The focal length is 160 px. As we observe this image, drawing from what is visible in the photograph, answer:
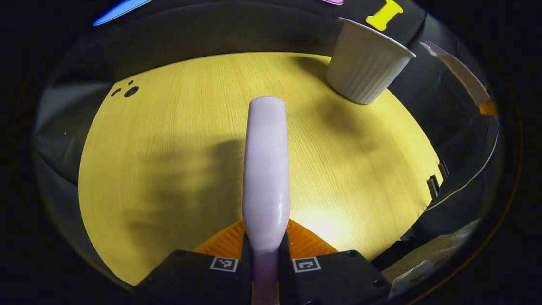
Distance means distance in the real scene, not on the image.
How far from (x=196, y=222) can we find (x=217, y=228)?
2.9cm

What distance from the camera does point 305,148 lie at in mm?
243

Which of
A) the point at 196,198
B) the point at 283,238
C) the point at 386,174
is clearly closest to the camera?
the point at 283,238

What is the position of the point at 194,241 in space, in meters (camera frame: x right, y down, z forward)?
(-0.096, 0.131, 0.151)

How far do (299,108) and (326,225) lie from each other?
23.4 cm

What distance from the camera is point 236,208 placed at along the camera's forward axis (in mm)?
185

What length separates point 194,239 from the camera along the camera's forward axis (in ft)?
0.50

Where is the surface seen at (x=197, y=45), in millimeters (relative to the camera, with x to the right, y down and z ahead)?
(-182, -308, 273)

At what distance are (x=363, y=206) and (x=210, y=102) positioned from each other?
1.120 feet

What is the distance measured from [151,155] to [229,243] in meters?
0.20

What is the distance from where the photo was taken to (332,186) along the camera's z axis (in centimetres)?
22.0

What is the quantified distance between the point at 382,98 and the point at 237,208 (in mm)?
540

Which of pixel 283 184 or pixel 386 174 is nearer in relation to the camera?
pixel 283 184

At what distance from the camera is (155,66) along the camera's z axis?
0.930 ft

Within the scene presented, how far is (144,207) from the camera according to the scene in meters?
0.15

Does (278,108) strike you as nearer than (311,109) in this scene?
Yes

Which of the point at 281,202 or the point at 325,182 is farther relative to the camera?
the point at 325,182

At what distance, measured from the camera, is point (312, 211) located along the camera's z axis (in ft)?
0.65

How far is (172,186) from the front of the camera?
0.590 ft

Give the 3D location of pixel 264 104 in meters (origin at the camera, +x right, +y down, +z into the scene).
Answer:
(-0.006, -0.050, 0.136)

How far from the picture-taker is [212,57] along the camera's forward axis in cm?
33.6

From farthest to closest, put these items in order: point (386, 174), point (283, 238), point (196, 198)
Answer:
point (386, 174), point (196, 198), point (283, 238)

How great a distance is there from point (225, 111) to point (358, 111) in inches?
11.80
